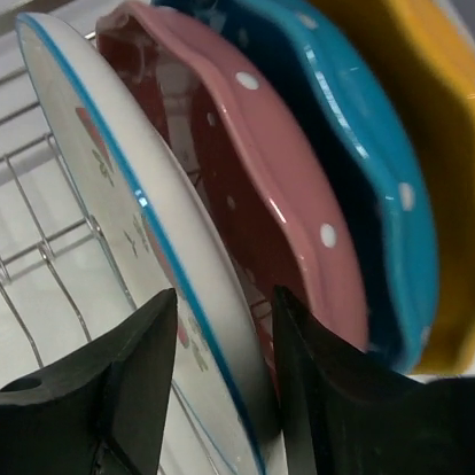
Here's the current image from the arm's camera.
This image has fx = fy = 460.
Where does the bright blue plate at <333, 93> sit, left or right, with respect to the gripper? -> Right.
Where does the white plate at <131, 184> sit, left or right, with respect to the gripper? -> Left.
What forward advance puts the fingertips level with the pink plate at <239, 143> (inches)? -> Approx. 0.4 inches.
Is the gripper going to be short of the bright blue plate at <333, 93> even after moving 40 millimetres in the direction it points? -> No.
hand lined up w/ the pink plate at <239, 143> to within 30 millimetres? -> No.
